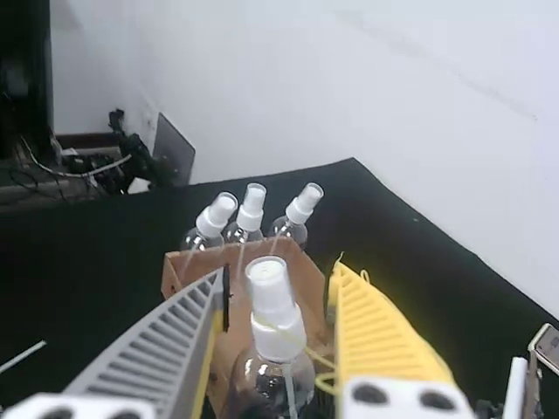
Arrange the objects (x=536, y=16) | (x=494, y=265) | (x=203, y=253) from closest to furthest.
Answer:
(x=203, y=253)
(x=536, y=16)
(x=494, y=265)

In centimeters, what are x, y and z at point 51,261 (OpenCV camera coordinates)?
(-23.6, 6.2, 43.1)

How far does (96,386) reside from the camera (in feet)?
0.251

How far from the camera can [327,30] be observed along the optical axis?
0.839 m

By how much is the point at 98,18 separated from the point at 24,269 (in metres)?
1.687

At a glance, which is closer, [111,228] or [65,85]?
[111,228]

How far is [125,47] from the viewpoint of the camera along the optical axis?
1.866 m

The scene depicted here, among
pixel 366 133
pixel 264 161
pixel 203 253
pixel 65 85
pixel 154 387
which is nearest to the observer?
pixel 154 387

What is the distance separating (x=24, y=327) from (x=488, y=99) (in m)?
0.663

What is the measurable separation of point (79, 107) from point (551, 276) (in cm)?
201.6

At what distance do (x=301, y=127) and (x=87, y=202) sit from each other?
1.858 feet

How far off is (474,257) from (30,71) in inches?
73.03

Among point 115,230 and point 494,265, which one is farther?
point 494,265

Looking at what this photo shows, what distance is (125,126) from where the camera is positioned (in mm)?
2038

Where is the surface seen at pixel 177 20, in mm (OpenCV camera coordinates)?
(-316, -628, 1363)

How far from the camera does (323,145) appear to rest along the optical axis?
907 millimetres

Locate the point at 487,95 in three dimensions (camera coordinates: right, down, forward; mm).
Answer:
(329, -164, 604)

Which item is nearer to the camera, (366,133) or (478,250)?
(478,250)

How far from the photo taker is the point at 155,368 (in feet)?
0.273

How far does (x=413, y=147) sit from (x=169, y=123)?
111.6 cm

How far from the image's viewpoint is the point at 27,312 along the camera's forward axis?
1.236 feet

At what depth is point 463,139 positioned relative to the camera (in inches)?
25.46

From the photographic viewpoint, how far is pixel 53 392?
1.069 ft
